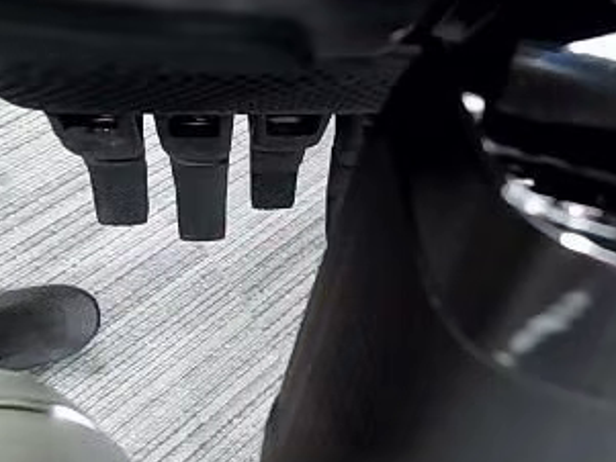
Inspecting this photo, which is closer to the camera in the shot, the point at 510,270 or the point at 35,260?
the point at 510,270

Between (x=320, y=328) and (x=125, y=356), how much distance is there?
0.589m

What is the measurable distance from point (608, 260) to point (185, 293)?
2.058ft

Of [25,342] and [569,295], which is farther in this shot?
[25,342]

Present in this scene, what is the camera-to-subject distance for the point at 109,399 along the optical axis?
0.614 m

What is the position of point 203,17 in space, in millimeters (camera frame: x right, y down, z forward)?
(-11, -22, 62)

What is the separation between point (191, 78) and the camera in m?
0.078

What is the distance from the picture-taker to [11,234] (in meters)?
0.581

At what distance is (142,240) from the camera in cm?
63.8

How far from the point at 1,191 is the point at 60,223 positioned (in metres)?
0.063

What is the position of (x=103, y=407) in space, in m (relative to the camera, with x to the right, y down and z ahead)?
(-0.199, 0.171, 0.611)

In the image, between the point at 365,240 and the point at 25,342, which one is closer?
the point at 365,240

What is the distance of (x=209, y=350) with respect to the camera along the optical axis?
665mm

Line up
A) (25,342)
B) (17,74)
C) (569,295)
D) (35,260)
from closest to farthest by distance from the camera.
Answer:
(569,295) < (17,74) < (25,342) < (35,260)

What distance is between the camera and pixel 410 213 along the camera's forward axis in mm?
60

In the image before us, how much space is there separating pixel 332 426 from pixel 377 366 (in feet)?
0.037

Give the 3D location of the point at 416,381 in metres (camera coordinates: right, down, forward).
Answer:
(0.010, 0.014, 0.062)

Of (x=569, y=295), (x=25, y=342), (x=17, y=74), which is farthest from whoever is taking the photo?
(x=25, y=342)

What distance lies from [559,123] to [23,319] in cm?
54.9

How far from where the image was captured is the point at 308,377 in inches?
3.07

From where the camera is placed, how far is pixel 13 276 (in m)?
0.580

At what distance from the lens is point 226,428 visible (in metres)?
0.667

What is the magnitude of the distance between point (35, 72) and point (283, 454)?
5.8 cm
